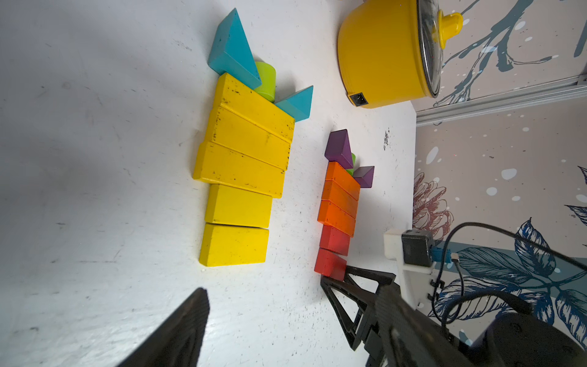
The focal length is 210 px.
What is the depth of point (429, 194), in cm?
72.3
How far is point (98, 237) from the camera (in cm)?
12.6
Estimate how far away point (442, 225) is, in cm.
67.2
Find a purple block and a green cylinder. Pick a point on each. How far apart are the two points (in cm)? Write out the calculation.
Purple block: pixel (337, 153), depth ≈ 29.6 cm
Green cylinder: pixel (267, 73), depth ≈ 20.8 cm
Difference in the image plane ≈ 11.1 cm
Depth difference = 29.6 - 20.8 = 8.8 cm
Total distance = sqrt(difference in the image plane^2 + depth difference^2) = sqrt(11.1^2 + 8.8^2) = 14.2 cm
